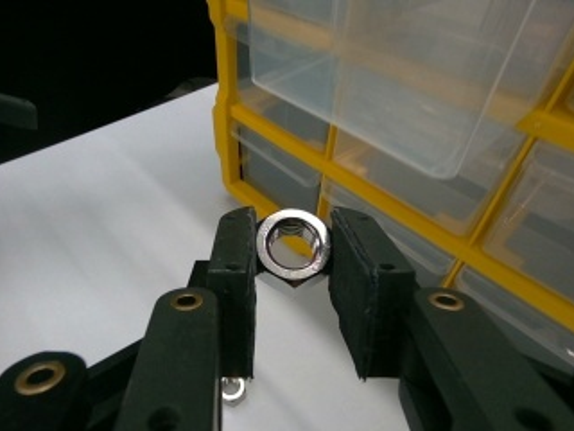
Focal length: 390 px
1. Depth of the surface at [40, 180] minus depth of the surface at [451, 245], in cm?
Looks like 19.9 cm.
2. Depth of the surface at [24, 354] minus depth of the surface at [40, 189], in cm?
Looks like -14.3 cm.
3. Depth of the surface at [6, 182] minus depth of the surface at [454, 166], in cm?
Looks like 30.8 cm.
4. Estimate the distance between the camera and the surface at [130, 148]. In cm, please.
I'd say 51.7 cm.
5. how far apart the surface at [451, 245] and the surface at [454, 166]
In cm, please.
Close to 12.9 cm.
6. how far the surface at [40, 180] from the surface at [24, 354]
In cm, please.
Around 23.8 cm.
